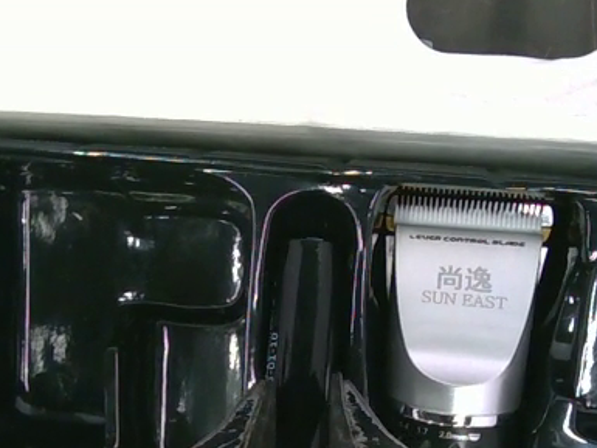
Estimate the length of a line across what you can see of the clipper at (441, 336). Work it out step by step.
True span ≈ 3.5 cm
Edge pixels: (390, 327), (526, 351)
Span in pixels = √((526 − 390)² + (351 − 327)²) = 138 px
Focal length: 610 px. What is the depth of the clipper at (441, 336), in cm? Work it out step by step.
Depth = focal length × true span ÷ span in pixels = 610 × 3.5 ÷ 138 = 15.5 cm
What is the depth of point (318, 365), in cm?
16.0
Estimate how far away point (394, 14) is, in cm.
13.2
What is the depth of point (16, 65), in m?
0.14
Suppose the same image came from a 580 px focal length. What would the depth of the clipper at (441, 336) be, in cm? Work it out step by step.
Depth = focal length × true span ÷ span in pixels = 580 × 3.5 ÷ 138 = 14.7 cm
